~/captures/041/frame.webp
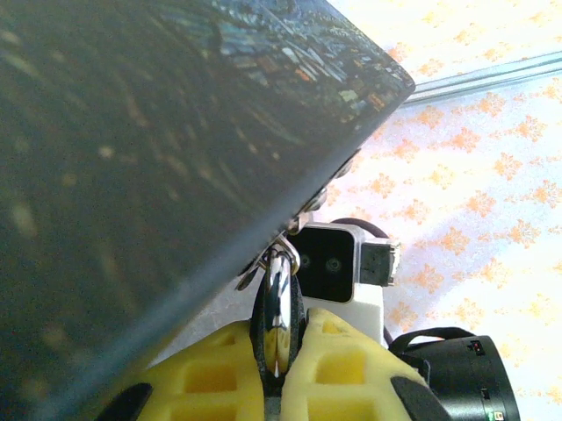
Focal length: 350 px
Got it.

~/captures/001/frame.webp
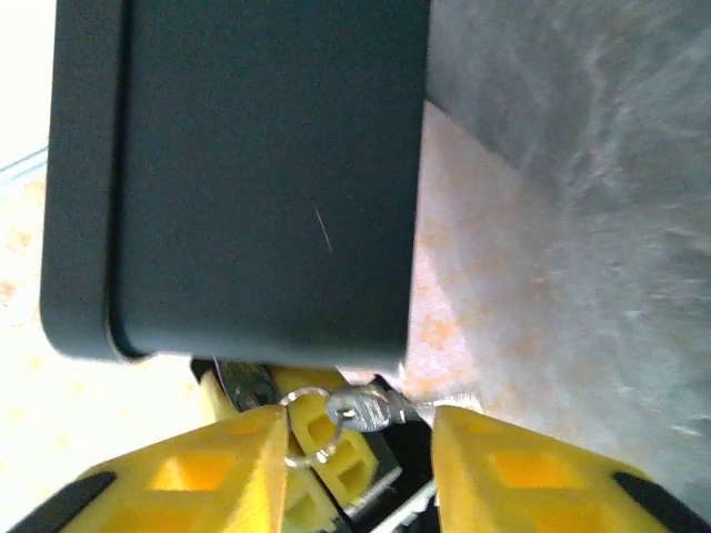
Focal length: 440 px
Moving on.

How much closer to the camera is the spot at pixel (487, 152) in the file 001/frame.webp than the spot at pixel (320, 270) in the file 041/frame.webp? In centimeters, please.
3.3 centimetres.
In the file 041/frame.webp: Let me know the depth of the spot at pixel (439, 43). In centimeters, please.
64.9 centimetres.
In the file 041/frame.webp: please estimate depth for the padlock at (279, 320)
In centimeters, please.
7.8 centimetres.
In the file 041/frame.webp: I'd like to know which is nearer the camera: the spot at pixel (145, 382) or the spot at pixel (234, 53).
The spot at pixel (145, 382).
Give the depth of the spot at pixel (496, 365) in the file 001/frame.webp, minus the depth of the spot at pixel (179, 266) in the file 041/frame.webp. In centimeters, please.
33.3 centimetres.
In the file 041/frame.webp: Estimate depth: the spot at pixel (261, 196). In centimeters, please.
7.7 centimetres.
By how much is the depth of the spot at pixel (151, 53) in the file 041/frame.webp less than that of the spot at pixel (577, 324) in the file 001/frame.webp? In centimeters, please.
6.9 centimetres.
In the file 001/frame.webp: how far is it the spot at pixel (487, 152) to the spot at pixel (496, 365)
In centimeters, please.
28.1 centimetres.
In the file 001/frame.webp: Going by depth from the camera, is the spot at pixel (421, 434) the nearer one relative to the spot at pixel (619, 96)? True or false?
False.
